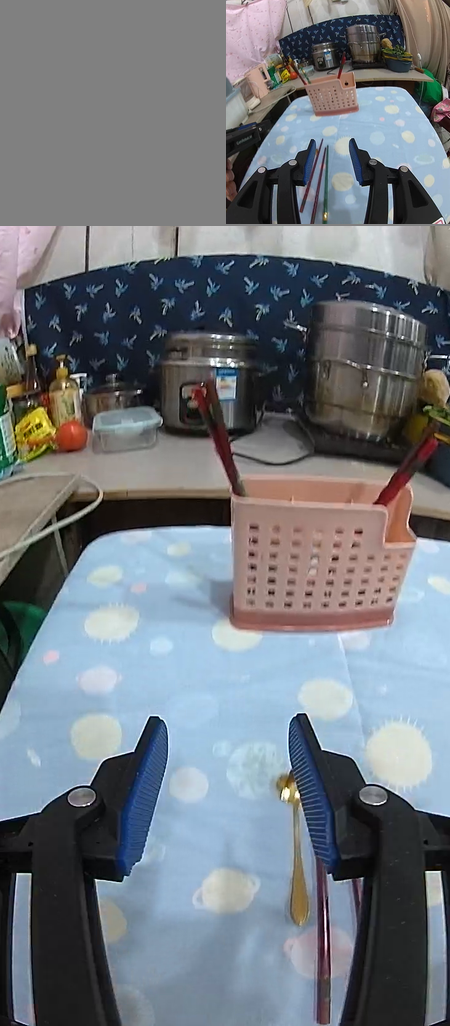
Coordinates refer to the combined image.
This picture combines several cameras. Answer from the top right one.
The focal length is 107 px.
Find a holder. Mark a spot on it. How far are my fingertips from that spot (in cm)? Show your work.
Where the fingertips would meet: at (333, 145), depth ≈ 12.9 cm
Holder: at (332, 96), depth ≈ 38.4 cm
Forward = object depth - fingertip depth = 38.4 - 12.9 = 25.5 cm
Right of the fingertips ≈ -0.3 cm
Down from the fingertips ≈ -10.5 cm
Distance = √(forward² + right² + down²) = √(25.5² + (-0.3)² + (-10.5)²) = 27.6 cm
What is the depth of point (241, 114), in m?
0.406
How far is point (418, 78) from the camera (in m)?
0.510
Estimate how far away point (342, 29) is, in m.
0.838
